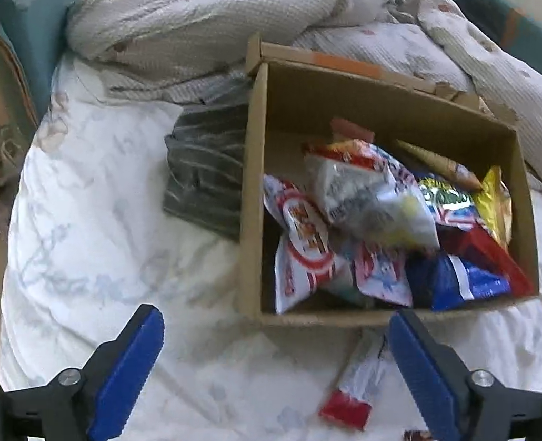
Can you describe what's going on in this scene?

An open cardboard box holding a jumble of colourful packets sits on a pale, wrinkled cloth. A small wrapper with a red end lies in front of it, and dark gripper fingers reach in from the bottom of the view.

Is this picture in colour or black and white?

Colour

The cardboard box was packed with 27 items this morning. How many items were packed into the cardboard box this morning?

27 items

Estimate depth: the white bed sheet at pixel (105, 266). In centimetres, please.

27.1 centimeters.

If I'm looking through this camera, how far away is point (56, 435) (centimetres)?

4.7 centimeters.

